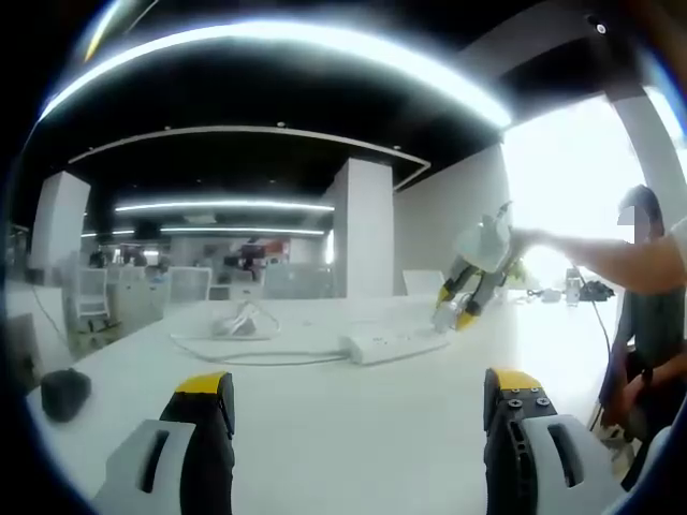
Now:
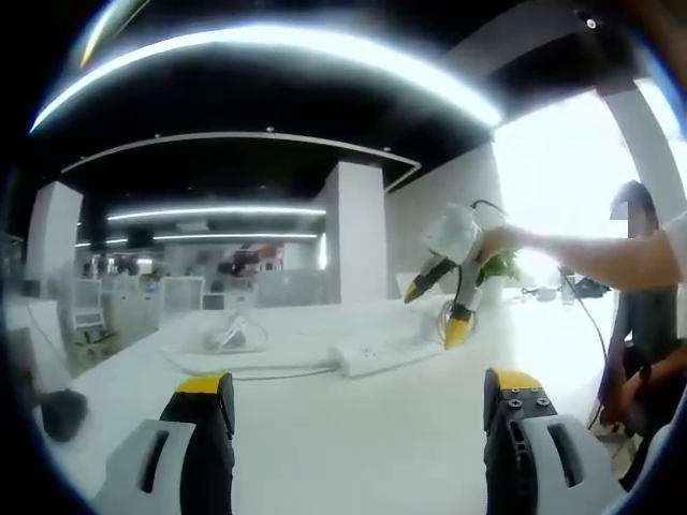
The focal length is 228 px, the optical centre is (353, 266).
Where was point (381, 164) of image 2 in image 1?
[391, 162]
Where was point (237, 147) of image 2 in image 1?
[247, 141]
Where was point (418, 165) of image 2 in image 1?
[427, 165]
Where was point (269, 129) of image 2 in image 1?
[280, 124]
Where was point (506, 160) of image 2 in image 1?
[514, 162]
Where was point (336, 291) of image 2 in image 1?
[342, 286]
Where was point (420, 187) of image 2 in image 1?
[429, 186]
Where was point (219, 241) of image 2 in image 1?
[226, 235]
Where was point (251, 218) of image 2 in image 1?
[259, 212]
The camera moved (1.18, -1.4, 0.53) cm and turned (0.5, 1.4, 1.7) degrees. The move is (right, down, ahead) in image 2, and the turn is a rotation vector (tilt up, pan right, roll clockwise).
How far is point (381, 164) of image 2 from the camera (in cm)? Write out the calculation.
In image 1: (391, 162)
Lens distortion: too large to triangulate
Depth ≈ 311.9 cm
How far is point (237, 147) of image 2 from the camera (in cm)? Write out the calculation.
In image 1: (247, 141)
Lens distortion: too large to triangulate
Depth ≈ 244.0 cm
